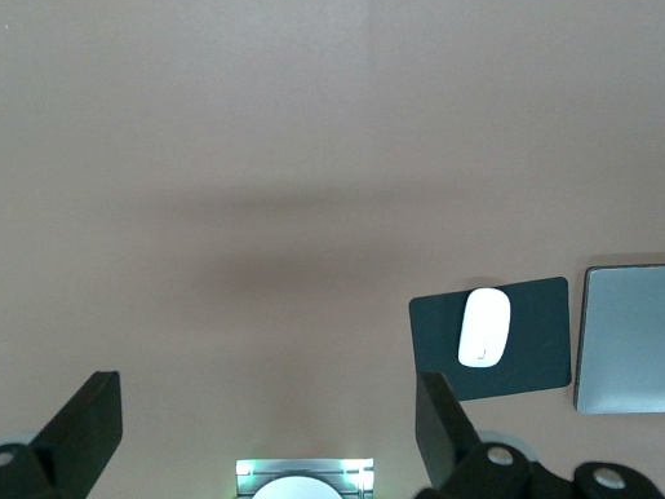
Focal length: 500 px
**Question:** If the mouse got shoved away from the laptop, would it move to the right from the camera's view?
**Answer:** no

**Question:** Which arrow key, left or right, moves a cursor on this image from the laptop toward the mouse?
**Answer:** left

